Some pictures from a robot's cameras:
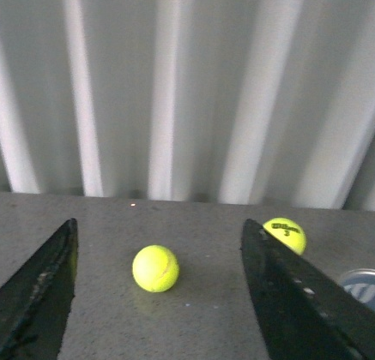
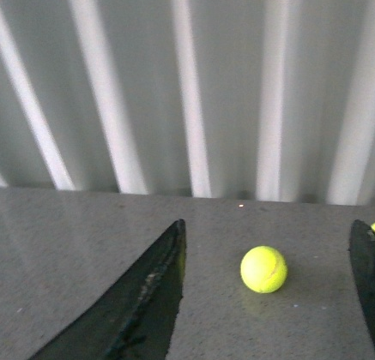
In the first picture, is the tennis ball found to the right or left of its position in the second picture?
Left
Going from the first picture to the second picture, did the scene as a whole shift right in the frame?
Yes
